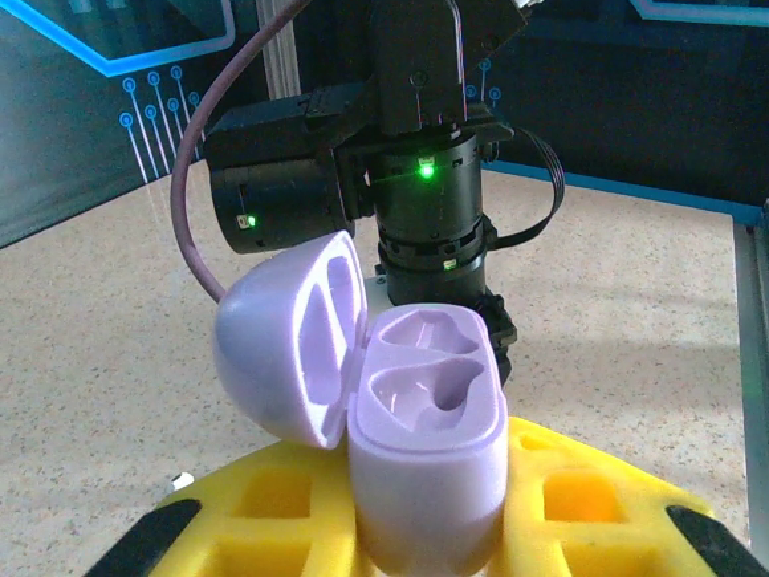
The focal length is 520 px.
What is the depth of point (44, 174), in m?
0.571
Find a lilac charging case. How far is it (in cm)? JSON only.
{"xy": [427, 445], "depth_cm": 5.6}
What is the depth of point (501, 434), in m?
0.058
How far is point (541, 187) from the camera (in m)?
0.673
